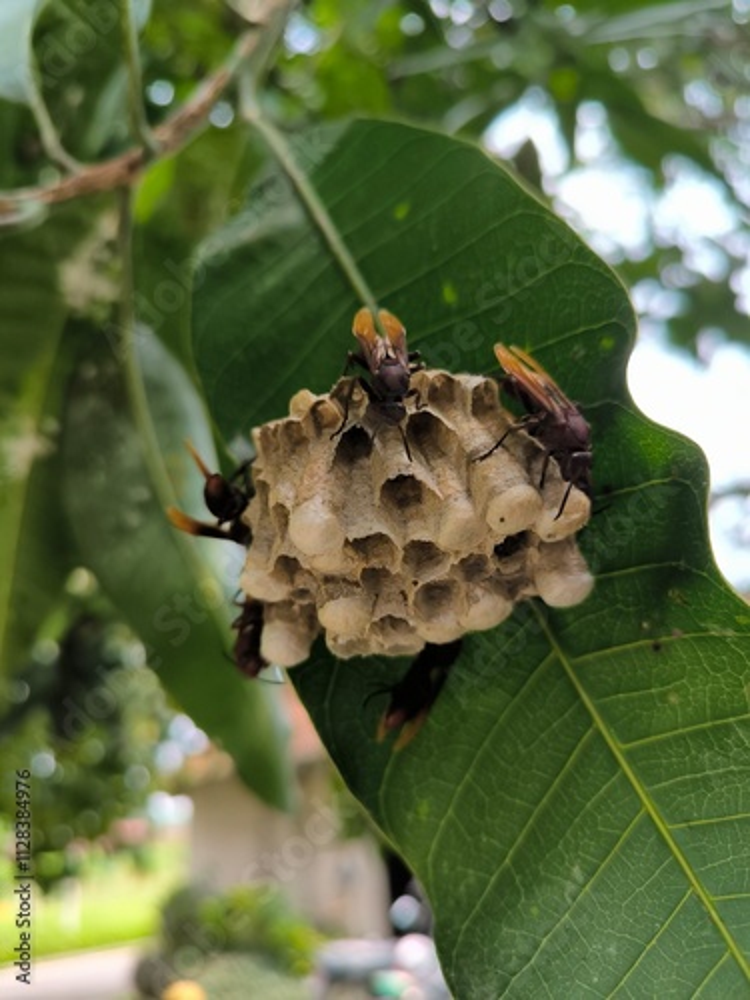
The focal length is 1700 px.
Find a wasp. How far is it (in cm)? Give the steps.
Location: (547, 421)
Endpoints: (503, 345), (589, 495)
Size in pixels = √((589 - 503)² + (495 - 345)²) = 173 px
Actual size ≈ 1.9 cm
Depth = focal length × actual size / size in pixels = 1700 × 1.9 / 173 = 18.7 cm
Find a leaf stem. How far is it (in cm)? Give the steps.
Location: (313, 205)
Endpoints: (249, 103), (377, 321)
Size in pixels = √((377 - 249)² + (321 - 103)²) = 253 px
Actual size ≈ 3.5 cm
Depth = focal length × actual size / size in pixels = 1700 × 3.5 / 253 = 23.5 cm
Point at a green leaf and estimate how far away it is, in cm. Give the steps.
Location: (161, 551)
Endpoints: (85, 331), (281, 807)
Size in pixels = √((281 - 85)² + (807 - 331)²) = 515 px
Actual size ≈ 8.9 cm
Depth = focal length × actual size / size in pixels = 1700 × 8.9 / 515 = 29.4 cm
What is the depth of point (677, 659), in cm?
19.2
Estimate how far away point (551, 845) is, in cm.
19.6
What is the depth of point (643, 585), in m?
0.193
